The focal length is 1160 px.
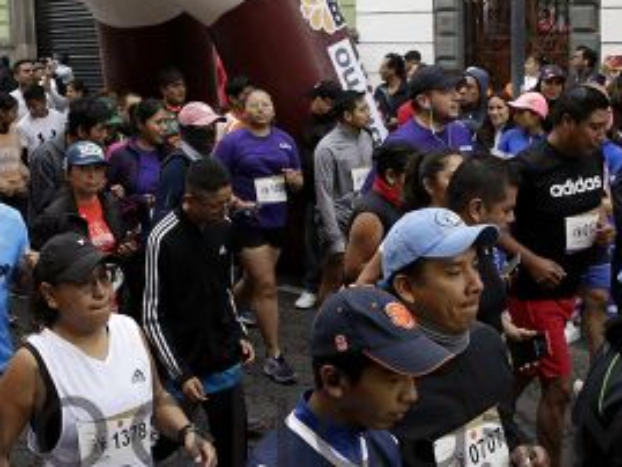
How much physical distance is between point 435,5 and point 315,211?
7489mm

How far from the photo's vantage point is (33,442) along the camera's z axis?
10.5 ft

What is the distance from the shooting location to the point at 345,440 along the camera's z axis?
2422mm

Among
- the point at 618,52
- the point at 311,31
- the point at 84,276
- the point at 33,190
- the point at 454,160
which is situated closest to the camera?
the point at 84,276

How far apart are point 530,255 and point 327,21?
156 inches

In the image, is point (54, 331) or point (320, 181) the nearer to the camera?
point (54, 331)

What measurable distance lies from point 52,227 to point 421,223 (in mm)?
2559

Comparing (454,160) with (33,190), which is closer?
(454,160)

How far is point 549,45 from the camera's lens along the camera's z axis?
44.4ft

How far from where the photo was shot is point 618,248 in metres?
6.27

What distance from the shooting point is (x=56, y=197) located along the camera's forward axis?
5.79 meters

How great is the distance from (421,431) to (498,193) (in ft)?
4.19

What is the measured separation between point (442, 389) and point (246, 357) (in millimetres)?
1557

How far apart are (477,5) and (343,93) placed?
7.19 metres

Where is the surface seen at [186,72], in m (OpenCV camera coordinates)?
(-1.05, -1.35, 9.63)

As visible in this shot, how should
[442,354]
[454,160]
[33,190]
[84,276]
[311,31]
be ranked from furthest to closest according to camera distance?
[311,31] → [33,190] → [454,160] → [84,276] → [442,354]

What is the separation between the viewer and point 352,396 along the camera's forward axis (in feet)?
7.86

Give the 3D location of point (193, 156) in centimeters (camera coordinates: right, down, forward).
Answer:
(-67, -44, 654)

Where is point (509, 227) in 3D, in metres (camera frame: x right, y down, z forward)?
(0.87, -0.03, 5.16)

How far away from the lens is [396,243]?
323cm

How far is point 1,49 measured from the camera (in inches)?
841

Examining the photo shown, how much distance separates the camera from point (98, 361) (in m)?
3.20
